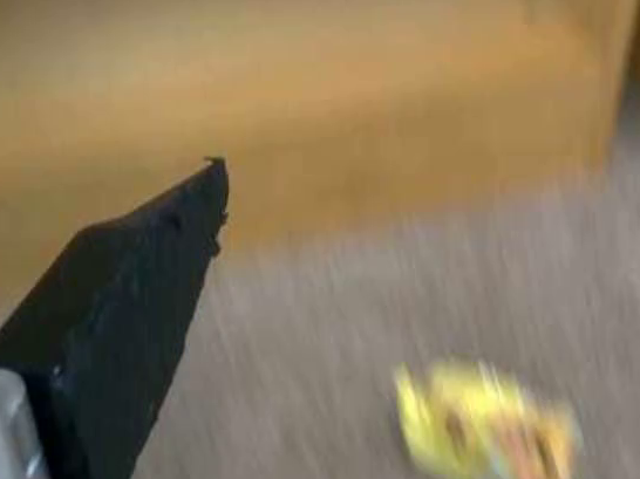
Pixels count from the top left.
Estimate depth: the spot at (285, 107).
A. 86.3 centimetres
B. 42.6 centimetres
B
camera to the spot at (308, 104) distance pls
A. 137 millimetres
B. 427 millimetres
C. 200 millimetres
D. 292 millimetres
B
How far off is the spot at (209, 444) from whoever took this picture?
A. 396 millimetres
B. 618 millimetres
A
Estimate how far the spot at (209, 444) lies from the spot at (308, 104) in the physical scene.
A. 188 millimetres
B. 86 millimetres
A
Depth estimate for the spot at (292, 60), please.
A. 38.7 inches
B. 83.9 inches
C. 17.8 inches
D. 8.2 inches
C
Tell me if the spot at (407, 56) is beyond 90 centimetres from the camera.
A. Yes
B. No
B
